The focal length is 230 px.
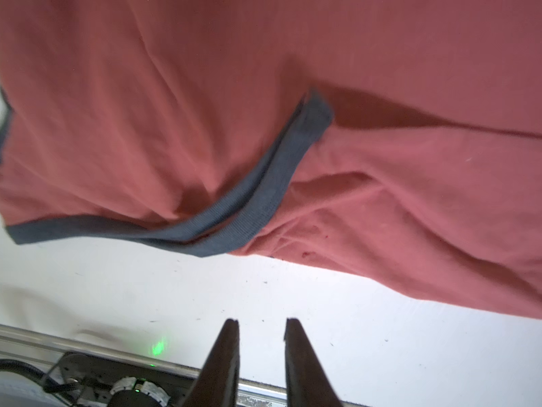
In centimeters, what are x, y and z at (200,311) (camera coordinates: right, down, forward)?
(-7.0, 9.9, 22.0)

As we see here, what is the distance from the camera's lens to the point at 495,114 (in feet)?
0.446

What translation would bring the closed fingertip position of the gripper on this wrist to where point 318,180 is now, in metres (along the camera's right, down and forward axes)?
(0.036, -0.065, 0.063)

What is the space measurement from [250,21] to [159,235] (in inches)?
5.74

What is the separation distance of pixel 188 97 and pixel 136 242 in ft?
0.398

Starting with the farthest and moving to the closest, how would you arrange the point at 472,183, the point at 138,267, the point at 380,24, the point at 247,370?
the point at 247,370 > the point at 138,267 > the point at 472,183 > the point at 380,24

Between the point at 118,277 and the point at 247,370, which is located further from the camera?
the point at 247,370

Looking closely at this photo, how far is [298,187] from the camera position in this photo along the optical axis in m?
0.159

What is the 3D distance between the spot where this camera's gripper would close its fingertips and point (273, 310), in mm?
125

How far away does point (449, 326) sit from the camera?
0.673ft

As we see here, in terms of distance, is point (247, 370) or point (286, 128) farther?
point (247, 370)

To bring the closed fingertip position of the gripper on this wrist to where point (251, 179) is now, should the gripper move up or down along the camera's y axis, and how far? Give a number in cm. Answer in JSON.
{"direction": "up", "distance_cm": 6.5}

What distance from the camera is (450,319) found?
0.662 feet

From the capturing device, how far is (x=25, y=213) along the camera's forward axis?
0.175 metres

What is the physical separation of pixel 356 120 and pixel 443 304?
0.166 meters

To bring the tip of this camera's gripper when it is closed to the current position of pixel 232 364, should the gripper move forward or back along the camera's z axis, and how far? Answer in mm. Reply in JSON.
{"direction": "back", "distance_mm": 20}

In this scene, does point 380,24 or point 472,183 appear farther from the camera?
point 472,183

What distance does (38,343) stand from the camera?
254mm

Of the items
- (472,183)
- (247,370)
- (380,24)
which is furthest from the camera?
(247,370)

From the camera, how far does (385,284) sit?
0.187m

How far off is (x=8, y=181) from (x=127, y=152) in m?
0.106

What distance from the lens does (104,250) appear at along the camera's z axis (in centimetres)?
19.9

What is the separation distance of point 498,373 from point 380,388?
0.352ft

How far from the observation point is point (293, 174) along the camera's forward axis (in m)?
0.158

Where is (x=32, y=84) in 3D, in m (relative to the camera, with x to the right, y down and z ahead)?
(-0.150, -0.070, 0.137)

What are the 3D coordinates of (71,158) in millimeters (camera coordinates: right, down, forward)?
(-141, -30, 155)

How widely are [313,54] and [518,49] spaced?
106 mm
